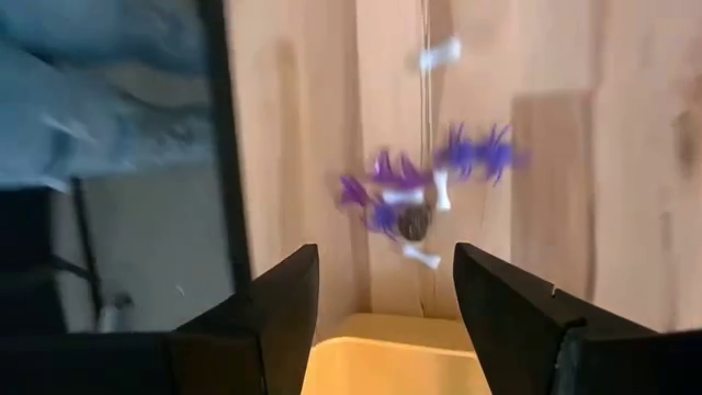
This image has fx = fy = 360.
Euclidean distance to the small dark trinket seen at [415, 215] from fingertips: 12 cm
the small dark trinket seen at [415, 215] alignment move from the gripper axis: 3 cm to the right / 3 cm down
